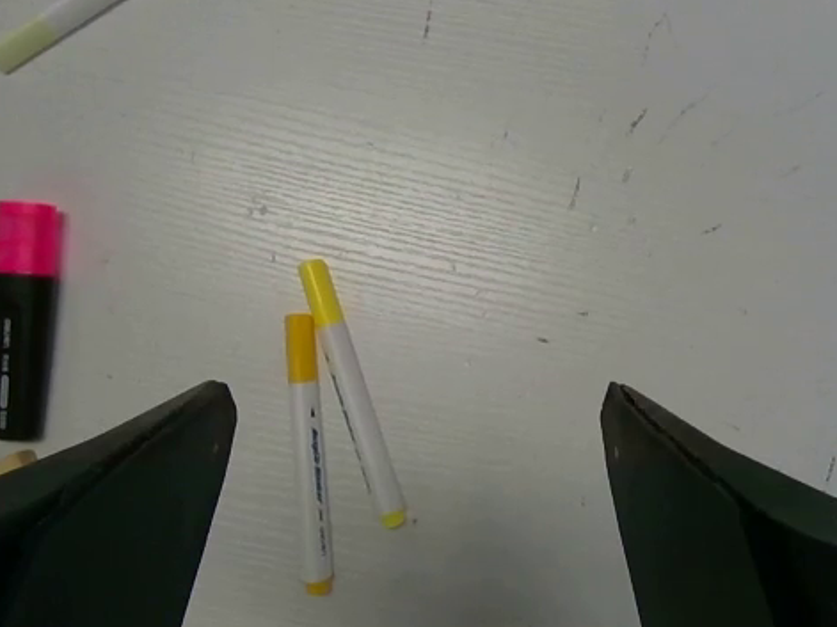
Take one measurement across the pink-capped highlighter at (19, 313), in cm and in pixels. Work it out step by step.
Actual size ≈ 10.4 cm
Edge pixels: (8, 439), (30, 203)
Size in pixels = √((30 - 8)² + (439 - 203)²) = 237 px
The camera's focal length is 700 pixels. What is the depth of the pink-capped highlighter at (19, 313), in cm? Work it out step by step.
Distance = focal length × actual size / size in pixels = 700 × 10.4 / 237 = 30.7 cm
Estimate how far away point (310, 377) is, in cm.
30.7
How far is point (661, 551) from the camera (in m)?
0.113
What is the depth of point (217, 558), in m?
0.308
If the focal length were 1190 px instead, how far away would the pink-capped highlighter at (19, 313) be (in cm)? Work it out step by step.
Distance = focal length × actual size / size in pixels = 1190 × 10.4 / 237 = 52.2 cm
